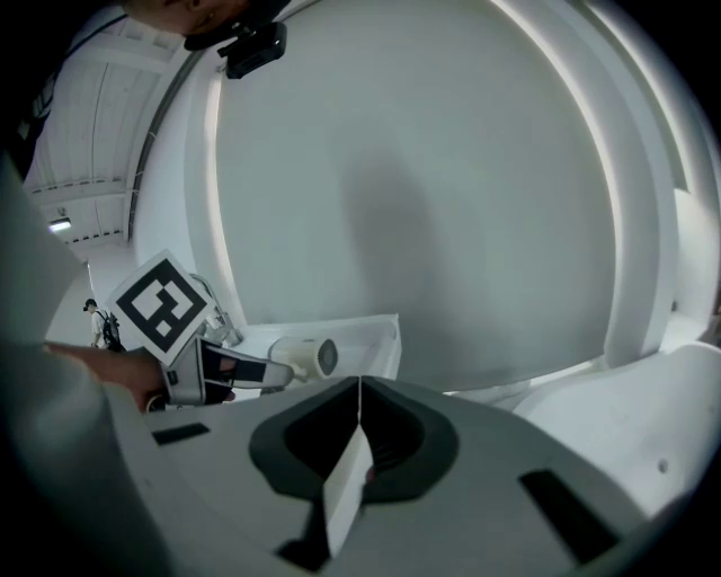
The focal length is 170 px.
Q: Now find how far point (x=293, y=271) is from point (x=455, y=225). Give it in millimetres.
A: 505
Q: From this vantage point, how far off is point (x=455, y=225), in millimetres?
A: 375
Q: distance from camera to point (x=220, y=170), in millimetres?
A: 563
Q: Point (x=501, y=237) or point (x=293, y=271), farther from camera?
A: point (x=293, y=271)
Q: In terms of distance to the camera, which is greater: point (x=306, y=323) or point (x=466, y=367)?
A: point (x=466, y=367)
